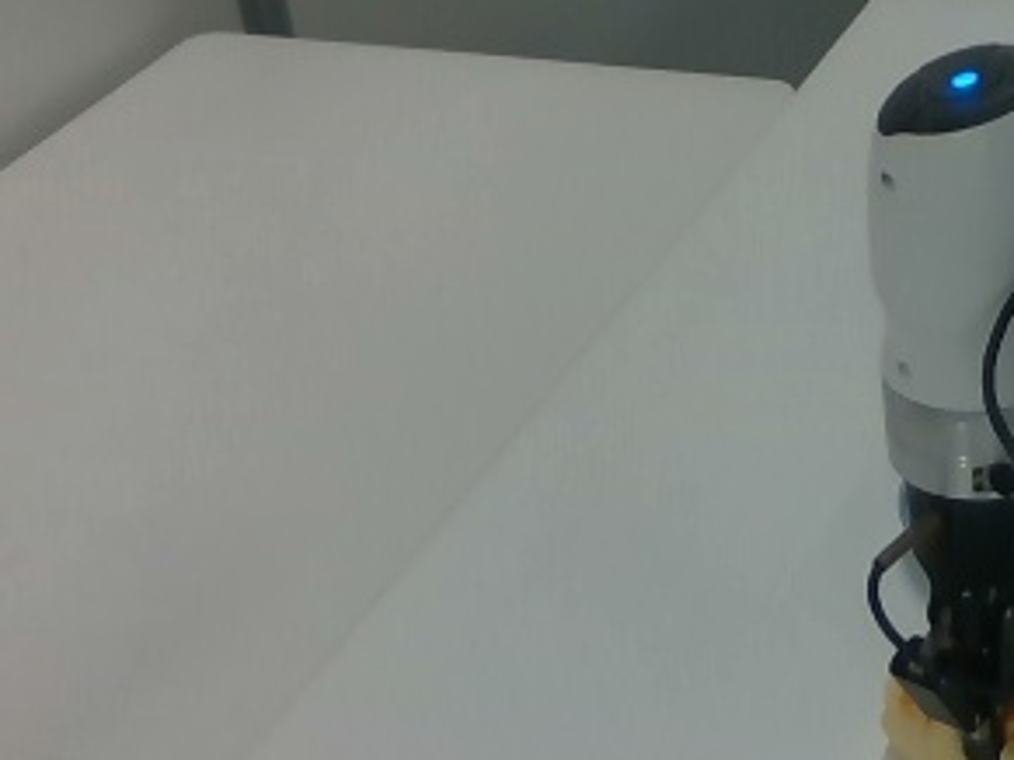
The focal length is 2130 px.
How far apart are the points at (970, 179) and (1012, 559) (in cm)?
19.1
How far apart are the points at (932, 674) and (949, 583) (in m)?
0.041
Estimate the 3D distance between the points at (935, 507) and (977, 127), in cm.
19.0
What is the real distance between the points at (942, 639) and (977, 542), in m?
0.056
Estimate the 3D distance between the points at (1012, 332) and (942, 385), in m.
0.037
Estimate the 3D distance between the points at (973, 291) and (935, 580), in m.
0.163
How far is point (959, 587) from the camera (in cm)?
95.0
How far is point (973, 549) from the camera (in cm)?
93.4
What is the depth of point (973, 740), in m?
1.023
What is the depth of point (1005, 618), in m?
0.971
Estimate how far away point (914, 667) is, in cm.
96.0
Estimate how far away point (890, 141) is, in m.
0.828
